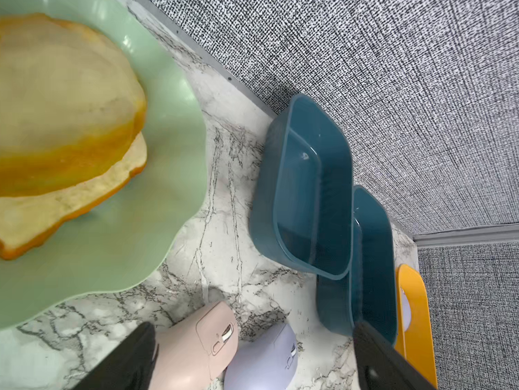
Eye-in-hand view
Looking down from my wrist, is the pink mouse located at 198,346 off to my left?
yes
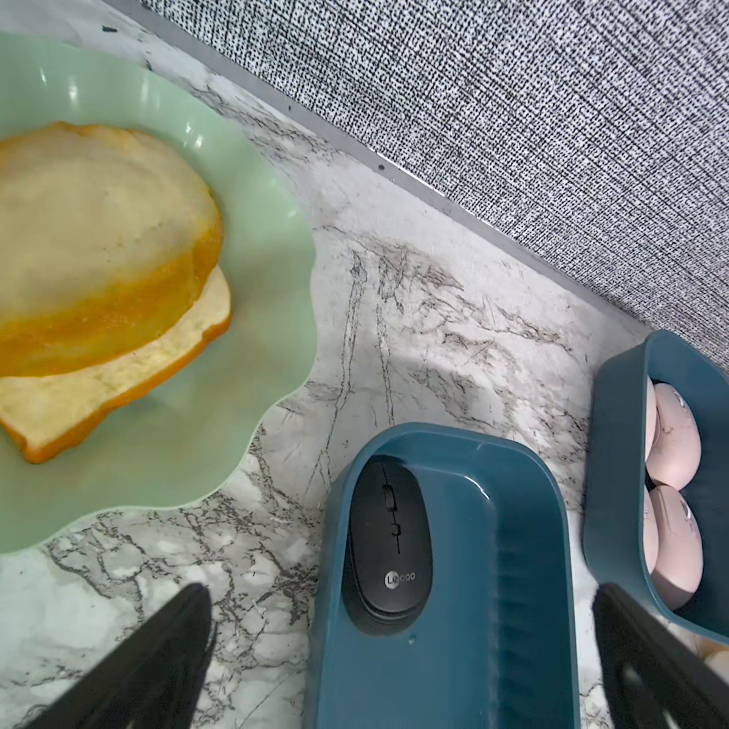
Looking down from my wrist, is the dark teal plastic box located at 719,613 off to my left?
no
